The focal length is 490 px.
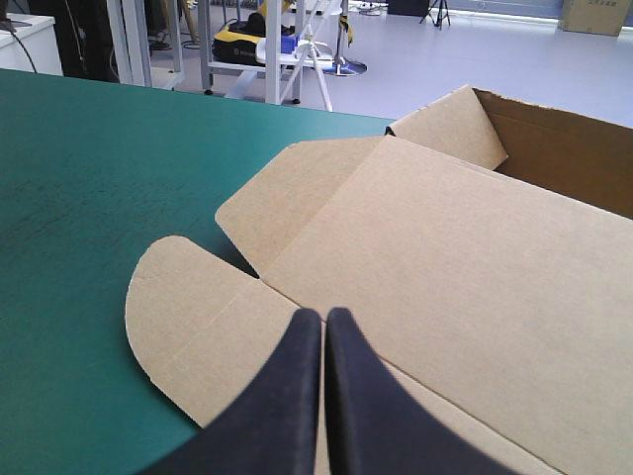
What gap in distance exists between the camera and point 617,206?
52.5cm

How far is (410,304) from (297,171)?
175 millimetres

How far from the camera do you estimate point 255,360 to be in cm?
32.0

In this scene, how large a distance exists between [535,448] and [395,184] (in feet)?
0.692

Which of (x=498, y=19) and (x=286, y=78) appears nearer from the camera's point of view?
(x=286, y=78)

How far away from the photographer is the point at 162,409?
30.3 centimetres

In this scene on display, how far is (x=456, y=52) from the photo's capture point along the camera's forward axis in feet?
11.331

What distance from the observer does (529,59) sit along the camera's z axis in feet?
11.269

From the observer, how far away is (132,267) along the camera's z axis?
16.12 inches

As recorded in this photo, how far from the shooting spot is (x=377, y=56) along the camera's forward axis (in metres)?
3.222

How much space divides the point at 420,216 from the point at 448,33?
397.0 cm

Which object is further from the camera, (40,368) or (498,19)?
(498,19)

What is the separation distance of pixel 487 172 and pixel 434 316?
13.7cm

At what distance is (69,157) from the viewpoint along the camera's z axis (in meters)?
0.560

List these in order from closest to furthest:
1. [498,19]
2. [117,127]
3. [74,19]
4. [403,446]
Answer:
[403,446] < [117,127] < [74,19] < [498,19]

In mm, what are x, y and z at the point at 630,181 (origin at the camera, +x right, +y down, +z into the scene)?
(323, -34, 506)

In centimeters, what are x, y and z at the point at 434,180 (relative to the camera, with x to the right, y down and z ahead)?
(9.7, -2.8, 40.0)
